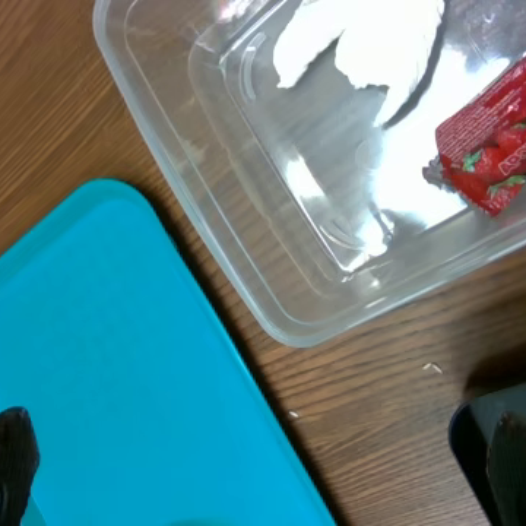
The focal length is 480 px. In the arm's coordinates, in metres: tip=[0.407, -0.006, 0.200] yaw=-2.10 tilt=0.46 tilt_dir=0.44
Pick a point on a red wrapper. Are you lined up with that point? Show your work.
Red wrapper: pixel (500, 138)
Going straight down, the gripper lands at: (360, 304)
Error right in the image ≈ 0.050 m
Error up in the image ≈ 0.069 m
Image right, in the arm's axes = (cos(yaw), sin(yaw)) = (cos(-2.10), sin(-2.10)) = (-0.505, -0.863)
Image up, in the arm's axes = (-sin(yaw), cos(yaw)) = (0.863, -0.505)
Move = error right × image right + error up × image up = 0.050 × (-0.505, -0.863) + 0.069 × (0.863, -0.505) = (0.034, -0.078) m
New position = tip + move = (0.407, -0.006) + (0.034, -0.078) = (0.441, -0.084) m
Length of the move = √(0.034² + (-0.078)²) = 0.085 m
Lined up (within 0.02 m)? 0.085 ≥ 0.02, so no
